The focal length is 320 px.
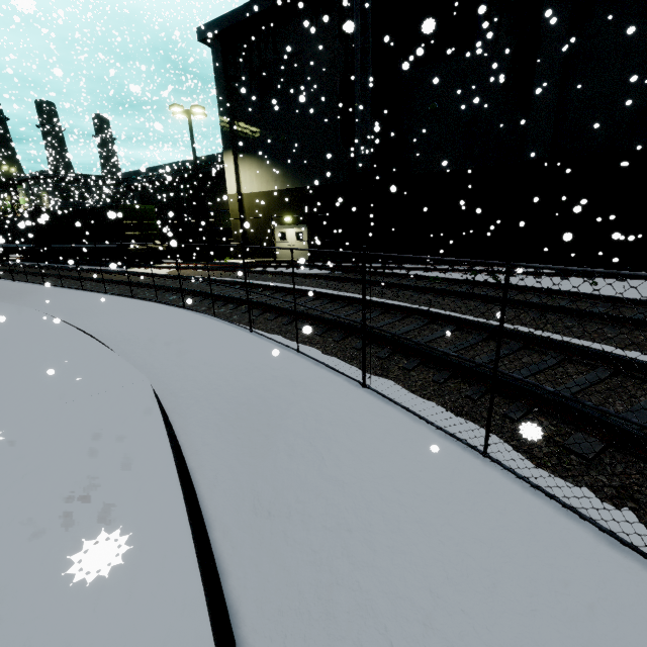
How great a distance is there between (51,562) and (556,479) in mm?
4386

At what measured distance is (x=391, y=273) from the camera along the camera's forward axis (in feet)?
47.1

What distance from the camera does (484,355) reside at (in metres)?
5.93

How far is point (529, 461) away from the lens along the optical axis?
344cm

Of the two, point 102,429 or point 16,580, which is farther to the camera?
point 102,429

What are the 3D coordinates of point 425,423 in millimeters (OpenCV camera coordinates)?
(1300, 1275, 4141)

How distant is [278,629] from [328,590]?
16.6 inches

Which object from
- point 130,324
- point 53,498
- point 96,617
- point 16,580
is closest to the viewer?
point 96,617

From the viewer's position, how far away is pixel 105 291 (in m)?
13.9

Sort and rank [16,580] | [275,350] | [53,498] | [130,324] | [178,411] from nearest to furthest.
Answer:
[16,580] → [53,498] → [178,411] → [275,350] → [130,324]

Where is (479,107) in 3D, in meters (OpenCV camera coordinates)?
(7.86, -10.86, 16.28)

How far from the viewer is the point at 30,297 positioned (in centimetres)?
1441

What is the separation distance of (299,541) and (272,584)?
0.37 m

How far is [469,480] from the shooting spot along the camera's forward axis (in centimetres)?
321

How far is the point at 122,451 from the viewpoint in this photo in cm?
357

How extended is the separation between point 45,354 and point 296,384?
5424mm

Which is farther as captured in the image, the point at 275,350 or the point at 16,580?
the point at 275,350

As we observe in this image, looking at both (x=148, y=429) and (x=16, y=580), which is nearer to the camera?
(x=16, y=580)

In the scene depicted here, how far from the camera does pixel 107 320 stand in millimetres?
9742

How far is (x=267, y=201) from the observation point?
80.0 ft

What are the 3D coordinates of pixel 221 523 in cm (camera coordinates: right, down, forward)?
(-102, 200, 323)

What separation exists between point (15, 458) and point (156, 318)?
653cm

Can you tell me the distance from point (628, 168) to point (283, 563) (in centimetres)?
1993
